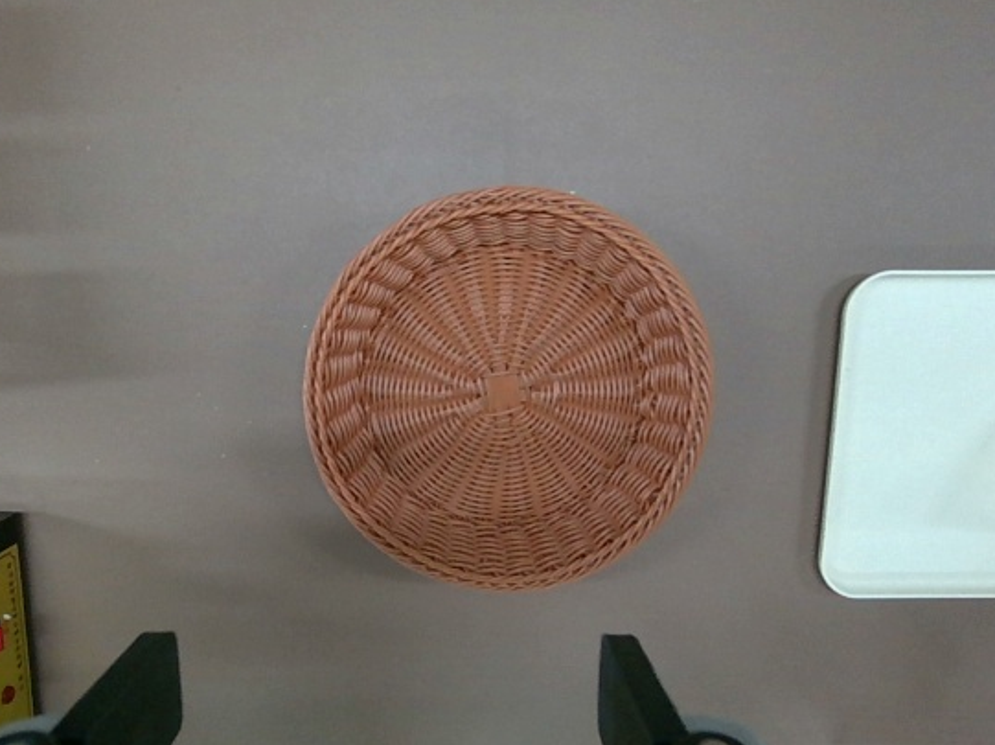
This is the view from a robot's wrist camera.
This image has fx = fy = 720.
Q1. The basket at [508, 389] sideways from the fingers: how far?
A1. 61 millimetres to the right, approximately.

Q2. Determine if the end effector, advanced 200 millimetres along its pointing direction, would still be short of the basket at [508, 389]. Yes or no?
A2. Yes.

